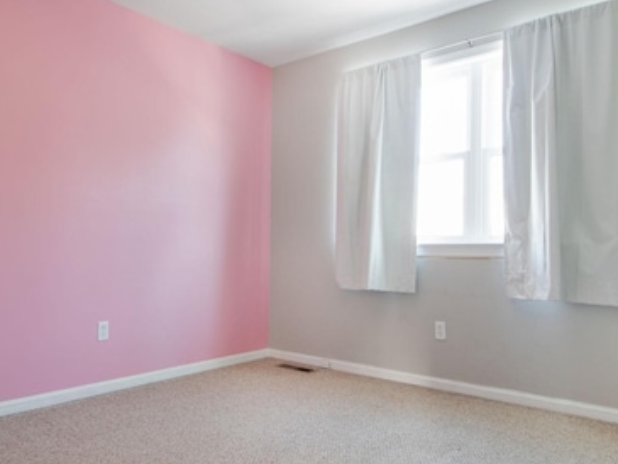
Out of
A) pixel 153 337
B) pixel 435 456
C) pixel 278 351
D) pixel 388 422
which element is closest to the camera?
pixel 435 456

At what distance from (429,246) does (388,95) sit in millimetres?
1092

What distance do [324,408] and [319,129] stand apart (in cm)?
219

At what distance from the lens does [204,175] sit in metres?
3.80

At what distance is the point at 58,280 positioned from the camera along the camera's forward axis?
288cm

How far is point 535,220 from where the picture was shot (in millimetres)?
2923

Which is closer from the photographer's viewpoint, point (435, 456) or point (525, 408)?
point (435, 456)

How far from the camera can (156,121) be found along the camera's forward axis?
347 centimetres

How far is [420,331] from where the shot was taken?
344cm

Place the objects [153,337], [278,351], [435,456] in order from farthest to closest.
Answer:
[278,351]
[153,337]
[435,456]

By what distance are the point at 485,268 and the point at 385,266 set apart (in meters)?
0.67

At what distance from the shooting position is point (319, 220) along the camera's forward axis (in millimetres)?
4017

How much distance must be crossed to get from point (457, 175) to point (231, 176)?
172cm

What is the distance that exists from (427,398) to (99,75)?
286 centimetres

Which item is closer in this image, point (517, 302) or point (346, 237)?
point (517, 302)

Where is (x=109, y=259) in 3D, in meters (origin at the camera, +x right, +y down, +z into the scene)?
(-1.28, 0.18, 3.15)

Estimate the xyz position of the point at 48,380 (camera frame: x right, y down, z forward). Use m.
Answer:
(-1.52, 0.86, 2.81)

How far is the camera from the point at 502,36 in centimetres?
316

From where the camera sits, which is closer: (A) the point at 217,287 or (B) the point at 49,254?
(B) the point at 49,254

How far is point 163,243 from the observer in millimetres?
3490

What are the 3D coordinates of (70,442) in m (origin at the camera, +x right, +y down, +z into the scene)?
(-1.11, 0.98, 2.24)

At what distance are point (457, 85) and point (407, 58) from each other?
0.40 m

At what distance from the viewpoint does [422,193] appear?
3516mm
